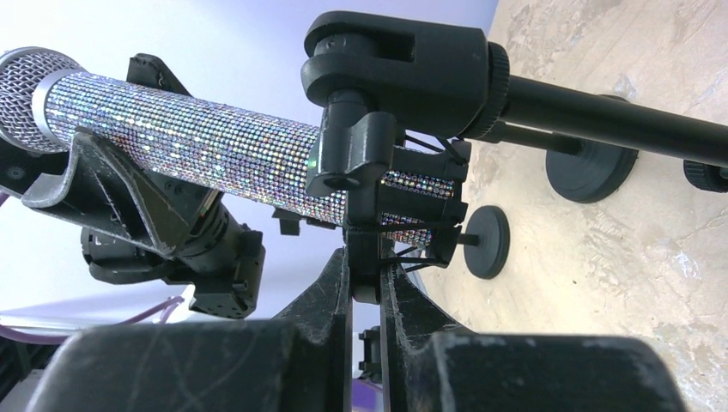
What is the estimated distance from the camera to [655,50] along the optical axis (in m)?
0.325

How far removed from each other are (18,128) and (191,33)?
55.4 centimetres

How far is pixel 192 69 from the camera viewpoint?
0.671 meters

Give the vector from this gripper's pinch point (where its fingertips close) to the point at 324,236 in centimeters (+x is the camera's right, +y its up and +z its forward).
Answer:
(-10.5, -3.2, 70.7)

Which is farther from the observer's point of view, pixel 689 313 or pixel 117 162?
pixel 689 313

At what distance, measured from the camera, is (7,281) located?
77.4 centimetres

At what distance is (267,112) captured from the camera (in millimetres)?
720

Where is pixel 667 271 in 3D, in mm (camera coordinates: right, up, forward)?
(234, -48, 291)

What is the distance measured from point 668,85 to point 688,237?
0.427ft

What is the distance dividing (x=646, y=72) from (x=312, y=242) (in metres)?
0.679

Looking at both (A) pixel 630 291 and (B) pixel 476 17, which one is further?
(B) pixel 476 17

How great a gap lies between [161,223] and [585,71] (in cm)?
43.5

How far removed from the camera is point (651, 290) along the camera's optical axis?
0.302 meters

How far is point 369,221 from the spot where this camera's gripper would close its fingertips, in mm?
33

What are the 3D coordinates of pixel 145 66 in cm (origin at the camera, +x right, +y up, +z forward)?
(-10.9, 7.0, 17.8)

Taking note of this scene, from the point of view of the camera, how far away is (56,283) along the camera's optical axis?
78.8cm

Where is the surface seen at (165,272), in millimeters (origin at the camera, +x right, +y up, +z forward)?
(-182, -54, 328)

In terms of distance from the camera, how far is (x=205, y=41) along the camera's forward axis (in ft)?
2.148

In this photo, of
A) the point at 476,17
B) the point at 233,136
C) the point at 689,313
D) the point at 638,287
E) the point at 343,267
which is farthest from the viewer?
the point at 476,17

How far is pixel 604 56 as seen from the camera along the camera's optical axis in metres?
0.382

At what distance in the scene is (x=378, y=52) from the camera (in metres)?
0.122

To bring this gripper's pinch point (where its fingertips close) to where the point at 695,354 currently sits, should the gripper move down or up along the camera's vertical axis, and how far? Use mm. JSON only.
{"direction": "down", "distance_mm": 77}

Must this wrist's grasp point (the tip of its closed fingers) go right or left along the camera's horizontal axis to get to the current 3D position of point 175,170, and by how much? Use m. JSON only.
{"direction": "left", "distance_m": 0.087}

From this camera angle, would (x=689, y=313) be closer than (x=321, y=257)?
Yes

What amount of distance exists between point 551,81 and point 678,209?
9.36 inches

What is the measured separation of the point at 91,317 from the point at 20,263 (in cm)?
17.6

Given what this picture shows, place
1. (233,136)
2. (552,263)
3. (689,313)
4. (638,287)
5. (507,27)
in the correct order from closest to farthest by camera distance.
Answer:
(233,136) → (689,313) → (638,287) → (552,263) → (507,27)
